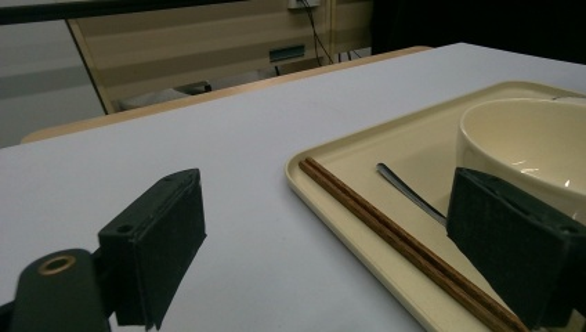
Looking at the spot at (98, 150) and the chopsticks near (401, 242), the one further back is the spot at (98, 150).
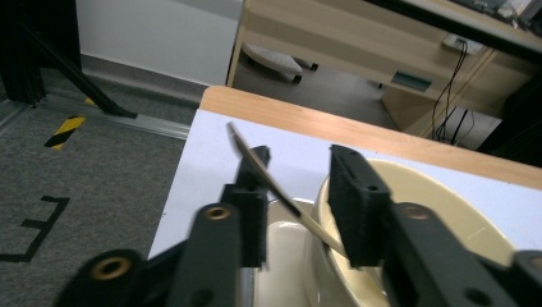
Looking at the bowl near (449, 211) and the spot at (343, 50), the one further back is the spot at (343, 50).
